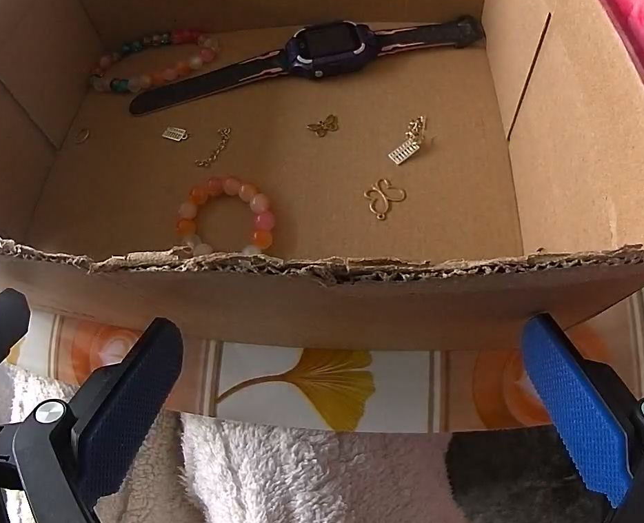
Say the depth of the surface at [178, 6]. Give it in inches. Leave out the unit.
9.5

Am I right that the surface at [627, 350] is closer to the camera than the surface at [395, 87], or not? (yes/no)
Yes

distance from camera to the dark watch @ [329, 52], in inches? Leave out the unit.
8.7

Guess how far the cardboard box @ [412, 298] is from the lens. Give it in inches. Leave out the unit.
3.5

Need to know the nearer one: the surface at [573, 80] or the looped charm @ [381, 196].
surface at [573, 80]

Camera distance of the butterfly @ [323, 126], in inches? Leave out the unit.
8.6

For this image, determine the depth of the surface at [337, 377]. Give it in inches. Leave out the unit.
6.8

